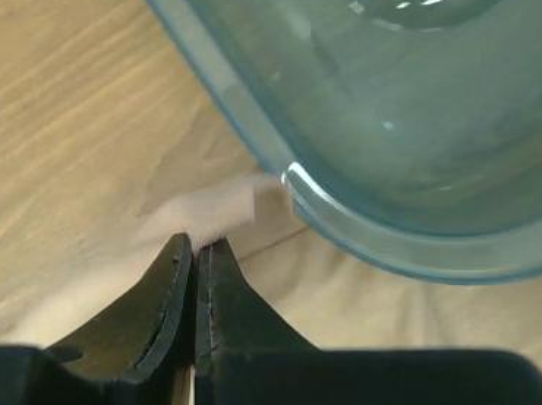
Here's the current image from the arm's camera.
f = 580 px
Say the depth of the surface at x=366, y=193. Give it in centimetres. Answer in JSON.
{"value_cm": 26.8}
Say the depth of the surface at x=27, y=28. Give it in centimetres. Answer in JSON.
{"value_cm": 27.3}
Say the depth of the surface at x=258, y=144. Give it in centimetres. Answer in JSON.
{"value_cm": 20.2}
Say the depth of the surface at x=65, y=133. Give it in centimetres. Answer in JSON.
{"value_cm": 27.2}
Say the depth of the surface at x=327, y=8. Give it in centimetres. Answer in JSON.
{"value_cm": 26.9}
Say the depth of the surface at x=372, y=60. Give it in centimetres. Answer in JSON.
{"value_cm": 26.9}
